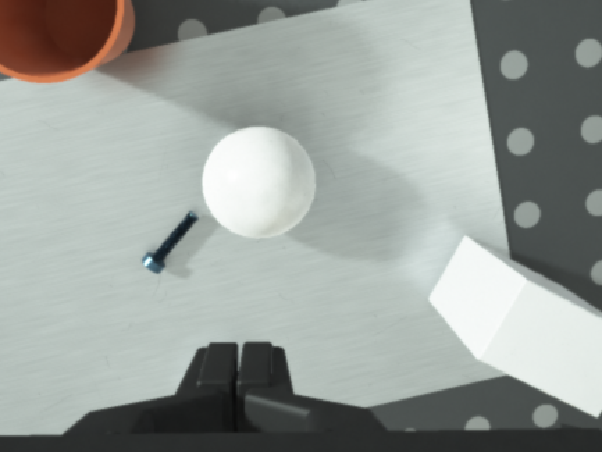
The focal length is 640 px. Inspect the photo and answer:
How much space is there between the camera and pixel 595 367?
1.142 feet

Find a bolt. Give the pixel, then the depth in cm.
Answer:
[168,245], 40.8 cm

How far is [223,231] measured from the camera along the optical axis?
41.9cm

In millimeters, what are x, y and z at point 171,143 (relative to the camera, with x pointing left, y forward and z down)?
(82, 405, -52)

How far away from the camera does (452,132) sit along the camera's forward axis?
416 mm

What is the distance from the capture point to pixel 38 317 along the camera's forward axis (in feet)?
1.389

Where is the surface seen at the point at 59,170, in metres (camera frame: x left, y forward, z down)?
(0.154, 0.404, -0.035)

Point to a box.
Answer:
(534, 327)

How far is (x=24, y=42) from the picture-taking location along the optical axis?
0.345 m

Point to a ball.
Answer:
(259, 182)

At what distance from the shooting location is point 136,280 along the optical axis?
1.386ft

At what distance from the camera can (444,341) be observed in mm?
447

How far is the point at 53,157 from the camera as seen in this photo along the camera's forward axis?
402mm
